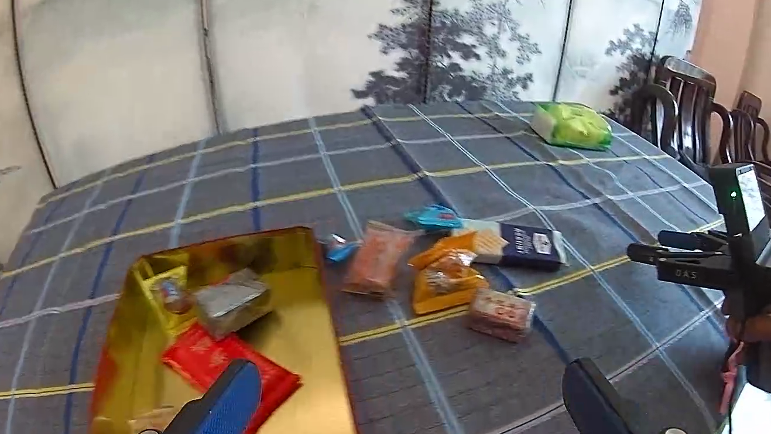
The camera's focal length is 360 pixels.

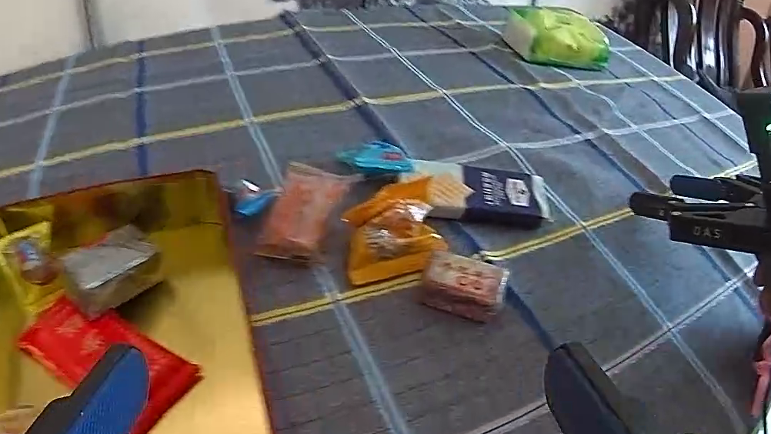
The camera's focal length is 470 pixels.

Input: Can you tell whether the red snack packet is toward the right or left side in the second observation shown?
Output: left
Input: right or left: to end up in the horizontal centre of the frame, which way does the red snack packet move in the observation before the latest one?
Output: right
